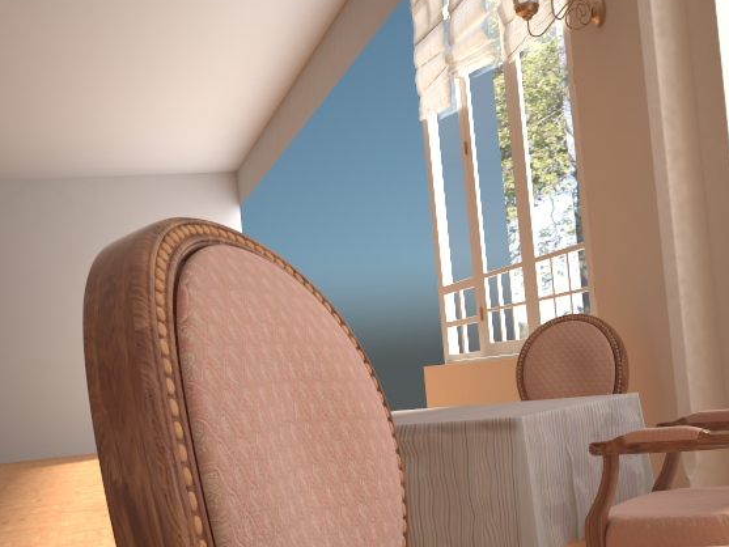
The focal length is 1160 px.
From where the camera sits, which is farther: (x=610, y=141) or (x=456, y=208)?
(x=456, y=208)

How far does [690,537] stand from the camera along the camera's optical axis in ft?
7.84

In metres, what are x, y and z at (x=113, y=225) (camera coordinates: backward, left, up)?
(-17.46, 3.64, 0.68)

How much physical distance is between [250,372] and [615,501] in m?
2.22

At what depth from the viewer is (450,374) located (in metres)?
7.09

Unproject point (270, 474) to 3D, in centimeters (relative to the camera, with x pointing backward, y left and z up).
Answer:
(-76, 6, -13)

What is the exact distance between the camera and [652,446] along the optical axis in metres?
2.44

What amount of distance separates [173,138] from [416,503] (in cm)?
1311

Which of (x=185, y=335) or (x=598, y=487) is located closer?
(x=185, y=335)

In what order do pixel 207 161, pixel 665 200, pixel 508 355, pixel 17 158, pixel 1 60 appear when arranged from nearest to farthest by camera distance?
1. pixel 665 200
2. pixel 508 355
3. pixel 1 60
4. pixel 17 158
5. pixel 207 161

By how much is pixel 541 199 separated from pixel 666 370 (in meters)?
2.38

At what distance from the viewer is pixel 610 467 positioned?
98.0 inches

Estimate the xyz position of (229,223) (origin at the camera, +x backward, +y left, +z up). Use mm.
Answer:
(-17840, 2011, 749)

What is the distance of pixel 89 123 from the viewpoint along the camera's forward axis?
555 inches

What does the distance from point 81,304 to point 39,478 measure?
4.94 metres

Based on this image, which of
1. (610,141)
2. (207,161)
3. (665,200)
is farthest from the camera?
(207,161)

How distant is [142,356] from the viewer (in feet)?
2.30

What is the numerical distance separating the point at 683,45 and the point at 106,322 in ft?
10.7

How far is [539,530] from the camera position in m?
2.41

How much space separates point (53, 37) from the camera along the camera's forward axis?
10684 mm

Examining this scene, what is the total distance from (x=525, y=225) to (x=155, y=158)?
11100 mm

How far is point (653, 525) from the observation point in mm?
2436

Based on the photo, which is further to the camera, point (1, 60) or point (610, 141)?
point (1, 60)
